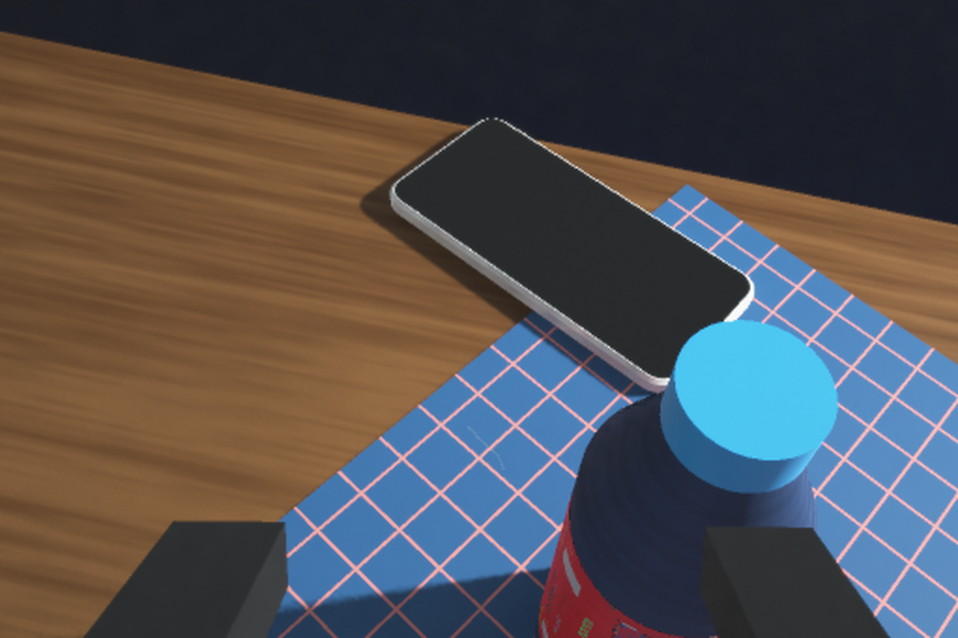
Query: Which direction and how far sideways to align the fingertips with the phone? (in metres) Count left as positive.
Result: -0.028
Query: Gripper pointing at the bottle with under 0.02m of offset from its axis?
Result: no
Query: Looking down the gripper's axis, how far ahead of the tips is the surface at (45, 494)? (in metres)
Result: 0.173
